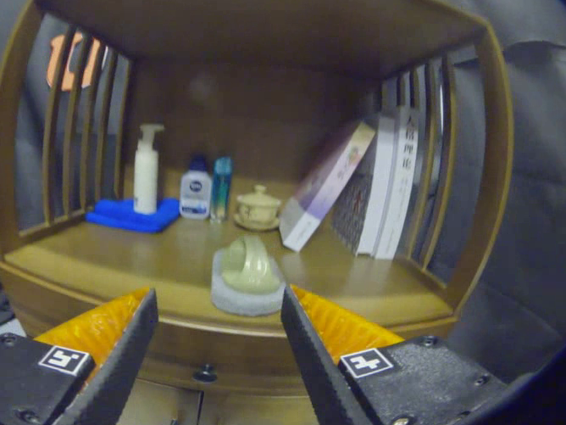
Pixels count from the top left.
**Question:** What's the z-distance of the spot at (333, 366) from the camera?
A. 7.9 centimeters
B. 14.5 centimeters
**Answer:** A

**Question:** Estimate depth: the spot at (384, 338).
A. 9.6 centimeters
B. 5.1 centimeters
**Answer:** A

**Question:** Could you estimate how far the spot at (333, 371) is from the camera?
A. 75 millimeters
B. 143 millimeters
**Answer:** A

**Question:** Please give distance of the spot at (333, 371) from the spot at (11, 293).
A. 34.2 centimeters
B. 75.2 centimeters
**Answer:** A

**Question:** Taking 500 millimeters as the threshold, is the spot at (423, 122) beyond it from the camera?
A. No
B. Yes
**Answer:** A

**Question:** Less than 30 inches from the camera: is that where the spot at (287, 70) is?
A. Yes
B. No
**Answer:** A

